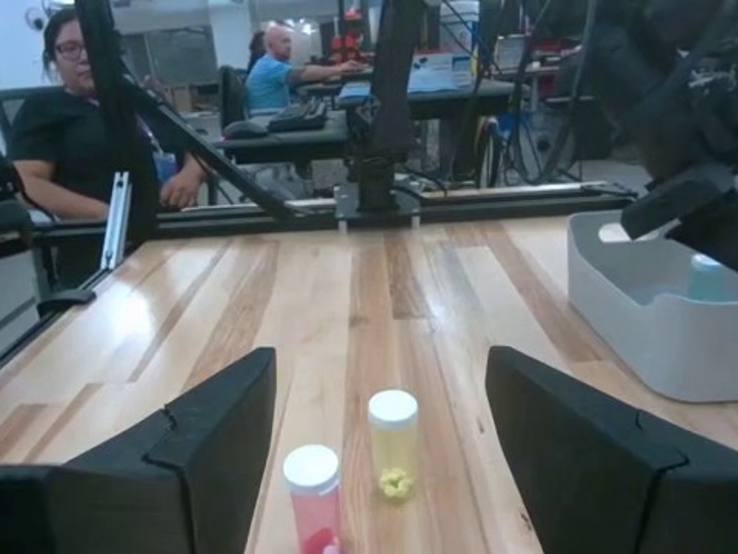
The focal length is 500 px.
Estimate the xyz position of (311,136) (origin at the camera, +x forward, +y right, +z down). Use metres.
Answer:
(1.188, -0.140, -0.337)

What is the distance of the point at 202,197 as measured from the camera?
0.802 m

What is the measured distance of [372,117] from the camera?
667 millimetres

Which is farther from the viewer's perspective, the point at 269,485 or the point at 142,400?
the point at 142,400

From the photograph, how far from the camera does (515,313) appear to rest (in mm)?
485

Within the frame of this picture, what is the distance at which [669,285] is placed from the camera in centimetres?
51.4

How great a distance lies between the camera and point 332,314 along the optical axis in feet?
1.645

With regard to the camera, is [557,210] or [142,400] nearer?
[142,400]

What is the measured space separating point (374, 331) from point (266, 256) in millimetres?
245

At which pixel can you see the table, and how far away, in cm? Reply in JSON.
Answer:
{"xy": [334, 323], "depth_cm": 48.2}

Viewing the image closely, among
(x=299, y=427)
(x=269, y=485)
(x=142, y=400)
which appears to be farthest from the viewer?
(x=142, y=400)

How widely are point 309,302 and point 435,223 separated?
11.10 inches

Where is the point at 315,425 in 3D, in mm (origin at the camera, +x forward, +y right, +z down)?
(351, -38, 105)

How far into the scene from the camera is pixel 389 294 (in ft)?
1.756

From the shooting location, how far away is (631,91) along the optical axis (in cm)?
35.6

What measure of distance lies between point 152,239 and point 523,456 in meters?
0.744

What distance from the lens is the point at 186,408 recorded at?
0.072m

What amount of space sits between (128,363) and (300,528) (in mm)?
265
